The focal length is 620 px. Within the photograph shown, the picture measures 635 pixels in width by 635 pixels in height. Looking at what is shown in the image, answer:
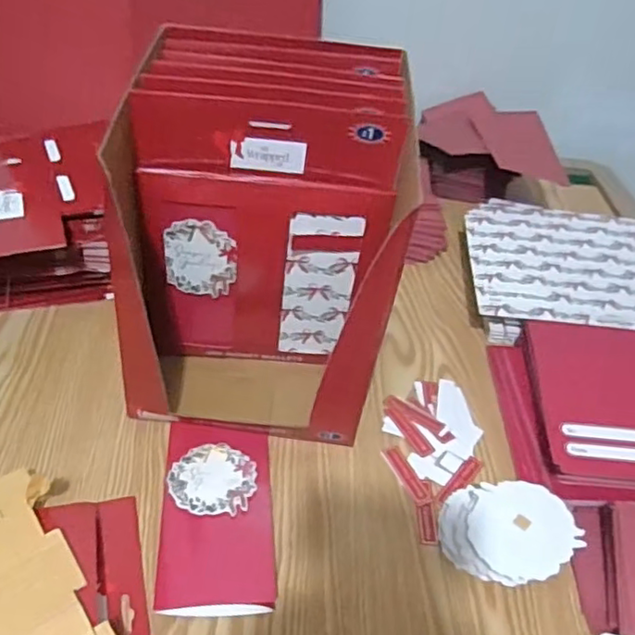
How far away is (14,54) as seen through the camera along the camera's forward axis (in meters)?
0.720

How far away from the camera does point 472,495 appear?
0.475 meters

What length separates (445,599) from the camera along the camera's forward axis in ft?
1.400

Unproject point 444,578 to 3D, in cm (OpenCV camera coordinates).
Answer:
(9.4, 19.3, 43.9)

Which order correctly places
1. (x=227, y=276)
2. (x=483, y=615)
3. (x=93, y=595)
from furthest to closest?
(x=227, y=276), (x=483, y=615), (x=93, y=595)

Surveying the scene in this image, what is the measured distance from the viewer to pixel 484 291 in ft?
2.004

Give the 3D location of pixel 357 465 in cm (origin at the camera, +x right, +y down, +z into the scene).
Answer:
(3.3, 12.5, 50.5)

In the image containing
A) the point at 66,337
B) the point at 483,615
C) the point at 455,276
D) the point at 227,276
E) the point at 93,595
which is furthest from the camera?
the point at 455,276

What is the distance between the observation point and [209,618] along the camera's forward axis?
0.393m

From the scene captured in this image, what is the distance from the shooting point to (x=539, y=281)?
63.7 cm

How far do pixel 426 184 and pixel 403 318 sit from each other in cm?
24.2

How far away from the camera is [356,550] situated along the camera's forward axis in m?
0.448

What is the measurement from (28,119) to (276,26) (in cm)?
31.0

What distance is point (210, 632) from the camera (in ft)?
1.271

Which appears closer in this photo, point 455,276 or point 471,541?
point 471,541

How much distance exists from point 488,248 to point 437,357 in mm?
137

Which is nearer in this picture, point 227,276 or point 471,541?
point 471,541

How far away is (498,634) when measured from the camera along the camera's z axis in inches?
16.18

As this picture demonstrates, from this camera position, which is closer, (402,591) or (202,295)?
(402,591)

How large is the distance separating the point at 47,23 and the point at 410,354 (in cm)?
54.5

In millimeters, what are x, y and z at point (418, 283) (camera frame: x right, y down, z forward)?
(107, -32, 683)

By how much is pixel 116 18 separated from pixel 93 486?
53.8 cm

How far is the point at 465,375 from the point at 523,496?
15.1cm
